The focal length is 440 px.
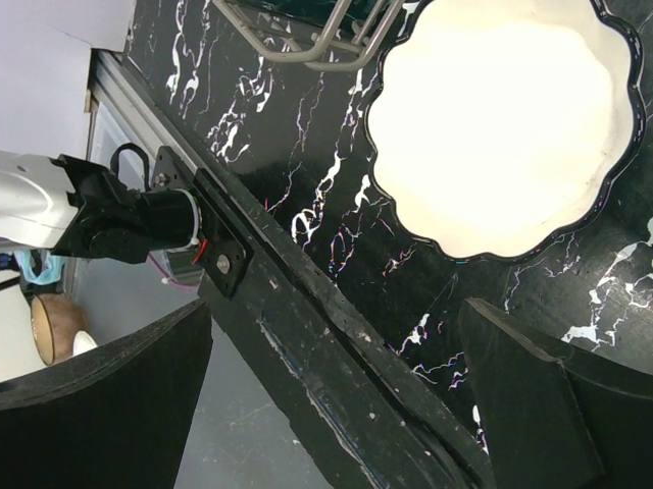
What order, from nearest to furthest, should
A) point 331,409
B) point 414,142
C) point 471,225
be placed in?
point 471,225, point 414,142, point 331,409

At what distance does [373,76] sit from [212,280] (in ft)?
0.950

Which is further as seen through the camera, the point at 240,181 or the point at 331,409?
the point at 240,181

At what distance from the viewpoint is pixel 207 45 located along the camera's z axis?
1.450 feet

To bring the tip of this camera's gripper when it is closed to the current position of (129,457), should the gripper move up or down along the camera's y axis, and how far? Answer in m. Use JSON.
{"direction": "down", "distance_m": 0.025}

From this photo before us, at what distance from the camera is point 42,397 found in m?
0.069

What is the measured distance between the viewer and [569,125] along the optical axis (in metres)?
0.209

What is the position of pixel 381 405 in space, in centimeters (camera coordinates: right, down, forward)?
(4.3, 12.8, 34.6)

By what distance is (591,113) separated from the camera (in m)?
0.200

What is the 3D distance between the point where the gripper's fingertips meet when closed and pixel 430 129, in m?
0.140

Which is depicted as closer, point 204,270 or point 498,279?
point 498,279

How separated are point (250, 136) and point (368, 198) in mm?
150

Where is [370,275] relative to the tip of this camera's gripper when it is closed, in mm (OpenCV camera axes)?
(36, 4, 183)

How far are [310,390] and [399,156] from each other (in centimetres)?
24.2

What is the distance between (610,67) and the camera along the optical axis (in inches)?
6.90

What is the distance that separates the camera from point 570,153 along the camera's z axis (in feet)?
0.699

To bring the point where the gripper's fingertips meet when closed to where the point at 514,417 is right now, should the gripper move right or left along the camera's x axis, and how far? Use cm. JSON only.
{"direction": "right", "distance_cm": 4.6}

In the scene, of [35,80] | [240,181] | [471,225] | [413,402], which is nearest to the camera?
[471,225]

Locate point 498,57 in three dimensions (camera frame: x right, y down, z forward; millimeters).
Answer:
(89, -96, 224)

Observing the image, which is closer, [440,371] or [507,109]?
[507,109]

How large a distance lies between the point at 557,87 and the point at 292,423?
0.358 metres

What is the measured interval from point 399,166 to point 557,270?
104 mm

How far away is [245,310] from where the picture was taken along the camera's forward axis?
45.6 centimetres

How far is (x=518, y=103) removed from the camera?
0.220 m

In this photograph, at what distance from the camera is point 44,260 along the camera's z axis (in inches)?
30.46

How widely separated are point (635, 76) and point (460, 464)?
0.258m

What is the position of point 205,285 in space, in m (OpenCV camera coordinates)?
(-0.136, 0.047, 0.504)
